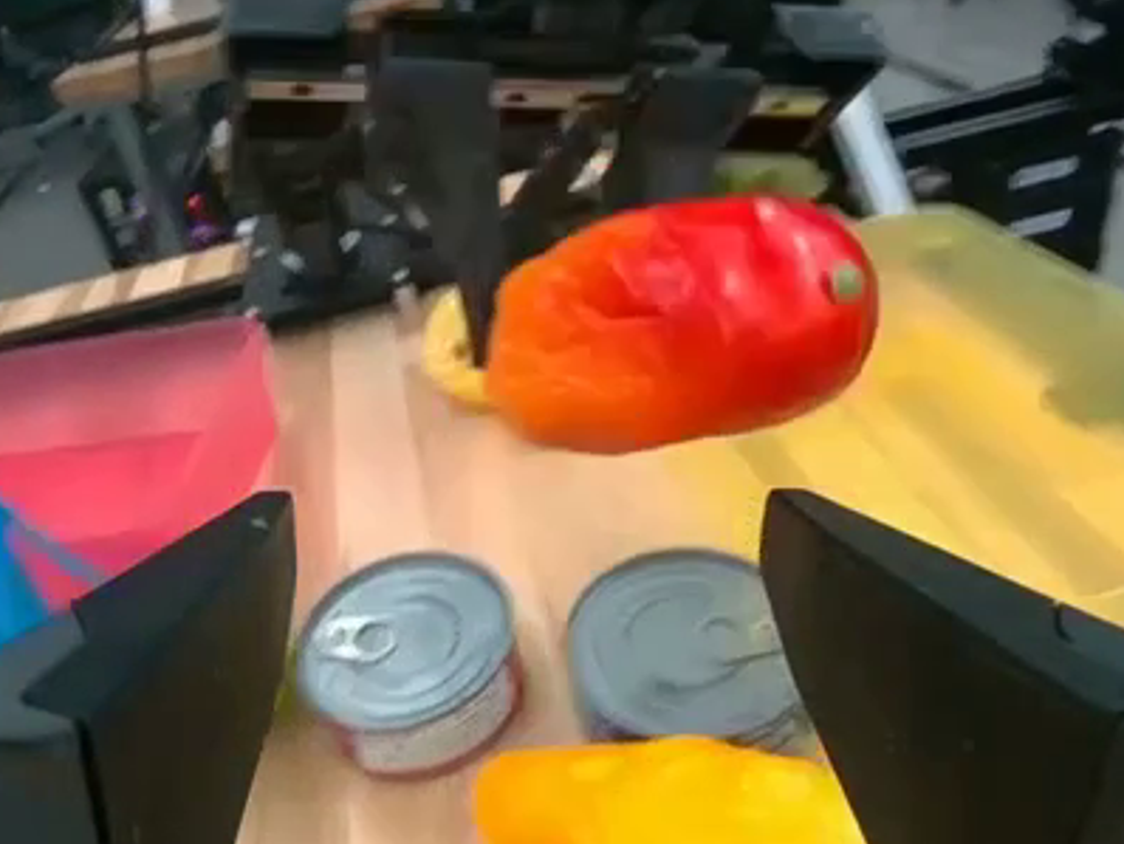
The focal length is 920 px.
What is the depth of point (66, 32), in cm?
380.8
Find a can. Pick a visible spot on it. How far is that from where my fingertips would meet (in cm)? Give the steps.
Where the fingertips would meet: pixel (545, 529), depth: about 11.0 cm
Can: pixel (408, 642), depth: about 34.7 cm
Forward = object depth - fingertip depth = 34.7 - 11.0 = 23.7 cm
Right of the fingertips: about -3.0 cm
Down from the fingertips: about 8.4 cm
Distance = sqrt(forward^2 + right^2 + down^2) = sqrt(23.7^2 + (-3.0)^2 + 8.4^2) = 25.3 cm
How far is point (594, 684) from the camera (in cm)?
31.4
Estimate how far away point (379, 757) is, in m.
0.328
